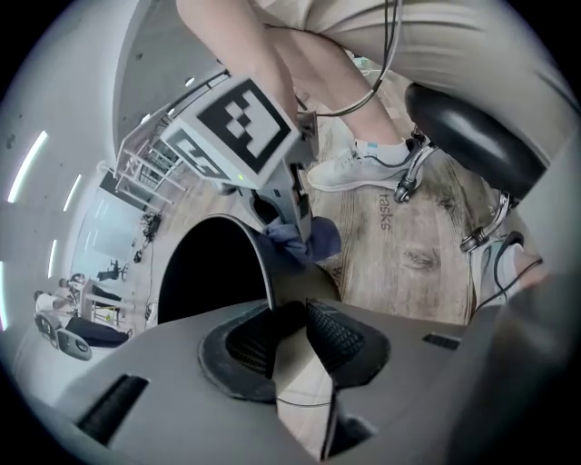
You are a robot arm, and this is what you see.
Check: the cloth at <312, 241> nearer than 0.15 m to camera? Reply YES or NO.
NO
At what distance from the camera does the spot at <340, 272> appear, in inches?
Roughly 11.8 in.
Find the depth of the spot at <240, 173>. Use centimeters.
Roughly 8.2 cm from the viewpoint.
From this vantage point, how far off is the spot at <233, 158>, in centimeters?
Looks like 7.5 cm.
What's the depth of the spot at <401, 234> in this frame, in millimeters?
I'd estimate 262 mm.
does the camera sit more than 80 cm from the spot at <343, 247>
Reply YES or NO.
NO
